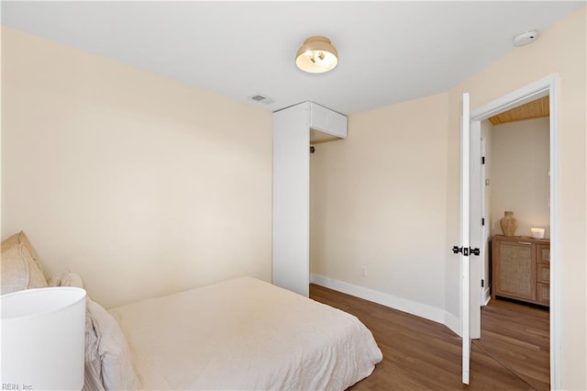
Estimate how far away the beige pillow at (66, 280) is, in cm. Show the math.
Endpoints: (48, 281), (83, 283)
Real size ≈ 22.9 cm
Size in the image = sqrt((83 - 48)^2 + (283 - 281)^2) = 35 px
Focal length ≈ 270 px
Depth = focal length * real size / size in the image = 270 * 22.9 / 35 = 176.7 cm
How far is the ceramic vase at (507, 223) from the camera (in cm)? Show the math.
Endpoints: (508, 210), (508, 236)
Real size ≈ 34.5 cm
Size in the image = 236 - 210 = 26 px
Depth = focal length * real size / size in the image = 270 * 34.5 / 26 = 358.3 cm
